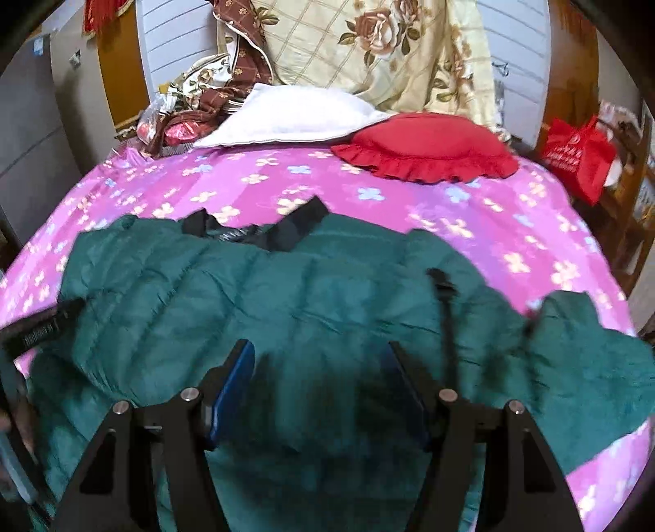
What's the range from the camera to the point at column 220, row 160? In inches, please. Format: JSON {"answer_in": 18.5}
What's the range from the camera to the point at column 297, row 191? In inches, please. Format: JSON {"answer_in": 13.8}
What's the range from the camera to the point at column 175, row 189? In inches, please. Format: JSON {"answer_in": 15.7}
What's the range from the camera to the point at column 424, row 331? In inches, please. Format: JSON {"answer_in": 5.6}
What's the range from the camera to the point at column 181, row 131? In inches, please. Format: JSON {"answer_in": 24.3}
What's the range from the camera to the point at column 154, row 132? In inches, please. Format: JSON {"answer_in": 25.9}
